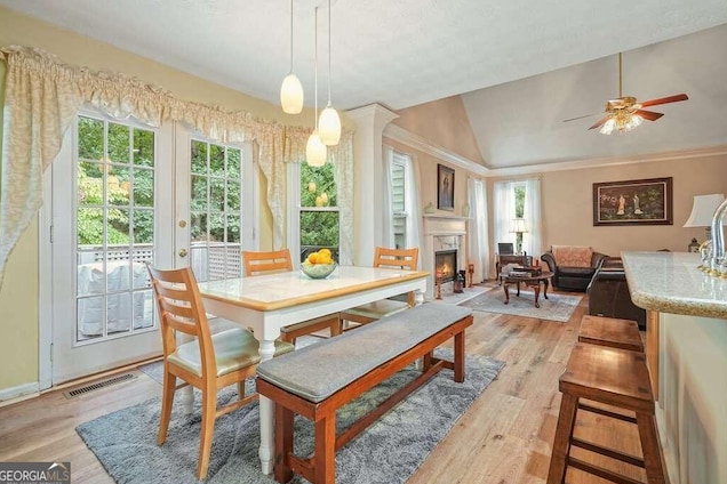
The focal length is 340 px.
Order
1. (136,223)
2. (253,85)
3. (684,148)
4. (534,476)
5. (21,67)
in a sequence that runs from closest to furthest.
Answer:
1. (534,476)
2. (21,67)
3. (136,223)
4. (253,85)
5. (684,148)

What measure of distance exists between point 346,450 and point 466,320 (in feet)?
3.87

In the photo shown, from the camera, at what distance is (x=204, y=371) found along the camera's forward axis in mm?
1473

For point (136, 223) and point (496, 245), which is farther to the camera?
point (496, 245)

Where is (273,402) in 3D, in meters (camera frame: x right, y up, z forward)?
(-0.40, -0.72, 1.52)

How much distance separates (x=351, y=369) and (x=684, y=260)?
1.69 meters

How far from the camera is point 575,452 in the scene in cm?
173

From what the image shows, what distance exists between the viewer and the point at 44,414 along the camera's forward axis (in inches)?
78.6

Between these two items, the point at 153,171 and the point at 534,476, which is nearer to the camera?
the point at 534,476

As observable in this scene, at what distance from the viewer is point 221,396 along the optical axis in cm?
219

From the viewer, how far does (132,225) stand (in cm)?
273

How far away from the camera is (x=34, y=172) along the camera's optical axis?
215 cm

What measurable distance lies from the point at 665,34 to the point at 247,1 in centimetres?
302

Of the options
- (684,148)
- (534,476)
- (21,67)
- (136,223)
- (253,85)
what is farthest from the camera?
(684,148)

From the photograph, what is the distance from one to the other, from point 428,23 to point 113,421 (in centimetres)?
319

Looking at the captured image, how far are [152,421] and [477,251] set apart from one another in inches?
257

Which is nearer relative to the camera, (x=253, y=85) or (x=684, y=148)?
(x=253, y=85)

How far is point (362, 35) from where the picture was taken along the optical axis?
2.54 meters

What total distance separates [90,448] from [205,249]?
180cm

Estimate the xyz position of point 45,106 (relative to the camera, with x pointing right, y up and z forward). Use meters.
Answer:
(-2.05, 0.87, 2.18)

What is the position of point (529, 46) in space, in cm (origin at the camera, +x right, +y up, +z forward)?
(132, 155, 268)

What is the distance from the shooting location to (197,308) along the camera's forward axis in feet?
4.69

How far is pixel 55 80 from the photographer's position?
2.22 meters
